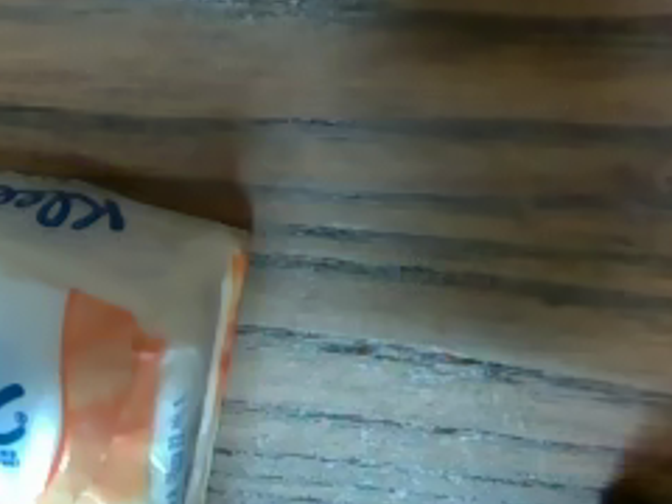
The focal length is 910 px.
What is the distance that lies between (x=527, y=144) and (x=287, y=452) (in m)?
0.043

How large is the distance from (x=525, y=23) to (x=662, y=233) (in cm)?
2.3

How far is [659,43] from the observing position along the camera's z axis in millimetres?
80

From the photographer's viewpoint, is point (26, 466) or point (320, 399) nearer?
point (26, 466)

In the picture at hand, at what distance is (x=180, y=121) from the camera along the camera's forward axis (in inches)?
3.39

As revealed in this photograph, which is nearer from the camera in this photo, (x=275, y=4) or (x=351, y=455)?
(x=275, y=4)

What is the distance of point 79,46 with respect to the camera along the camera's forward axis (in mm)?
83

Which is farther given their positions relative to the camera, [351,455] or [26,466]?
[351,455]

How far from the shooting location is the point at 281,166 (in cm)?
8.8

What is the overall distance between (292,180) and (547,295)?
1.04 inches

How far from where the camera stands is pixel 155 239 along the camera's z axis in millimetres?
83

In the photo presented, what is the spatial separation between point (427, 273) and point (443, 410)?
1.6 cm

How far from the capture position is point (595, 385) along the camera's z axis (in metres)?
0.096

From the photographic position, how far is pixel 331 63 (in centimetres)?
8.3

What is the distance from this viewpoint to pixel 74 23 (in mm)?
82

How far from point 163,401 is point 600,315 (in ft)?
0.139

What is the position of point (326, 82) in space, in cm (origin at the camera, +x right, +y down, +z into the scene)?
(-0.1, -1.5, 8.3)

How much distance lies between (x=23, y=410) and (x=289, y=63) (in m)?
0.039

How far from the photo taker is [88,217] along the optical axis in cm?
8.3

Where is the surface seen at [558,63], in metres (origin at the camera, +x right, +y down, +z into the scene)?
(0.019, -0.016, 0.082)

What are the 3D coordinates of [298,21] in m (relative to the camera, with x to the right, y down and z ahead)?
(-0.004, -0.021, 0.081)
